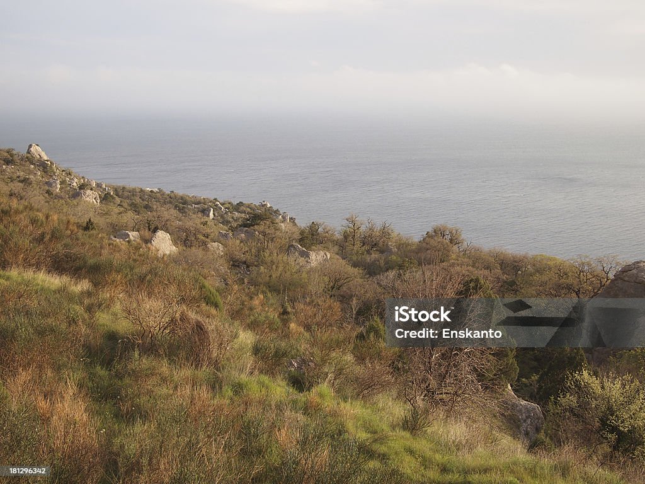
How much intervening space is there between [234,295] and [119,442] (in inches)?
417

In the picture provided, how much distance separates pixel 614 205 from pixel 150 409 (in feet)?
309

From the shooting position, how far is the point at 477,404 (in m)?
11.4

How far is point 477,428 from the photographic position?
8117mm

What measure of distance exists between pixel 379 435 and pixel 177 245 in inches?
939

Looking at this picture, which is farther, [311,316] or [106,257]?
[311,316]

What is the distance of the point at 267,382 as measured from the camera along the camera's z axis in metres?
6.62

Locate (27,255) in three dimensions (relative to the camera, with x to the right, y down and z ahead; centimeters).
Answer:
(-716, 33, 989)

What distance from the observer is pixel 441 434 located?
6.75 metres

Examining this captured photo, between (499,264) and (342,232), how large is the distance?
57.7 feet

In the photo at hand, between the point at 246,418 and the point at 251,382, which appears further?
the point at 251,382

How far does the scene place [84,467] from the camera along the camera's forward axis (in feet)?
11.5

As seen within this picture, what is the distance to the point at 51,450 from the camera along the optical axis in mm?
3496

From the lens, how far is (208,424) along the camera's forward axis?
14.6 feet

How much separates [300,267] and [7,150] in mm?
39612

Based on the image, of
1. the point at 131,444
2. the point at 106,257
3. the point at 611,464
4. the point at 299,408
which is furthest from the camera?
the point at 106,257

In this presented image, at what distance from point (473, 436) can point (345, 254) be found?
1400 inches

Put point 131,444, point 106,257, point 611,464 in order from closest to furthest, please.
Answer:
point 131,444 < point 611,464 < point 106,257

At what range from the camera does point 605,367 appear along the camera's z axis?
79.3ft

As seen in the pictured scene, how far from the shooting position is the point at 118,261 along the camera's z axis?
11.2 meters

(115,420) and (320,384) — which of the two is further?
(320,384)

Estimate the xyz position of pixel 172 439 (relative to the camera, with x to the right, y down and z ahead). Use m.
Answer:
(-1.44, 1.89, 3.89)

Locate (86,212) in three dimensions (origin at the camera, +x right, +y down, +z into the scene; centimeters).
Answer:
(-1678, -213, 2898)
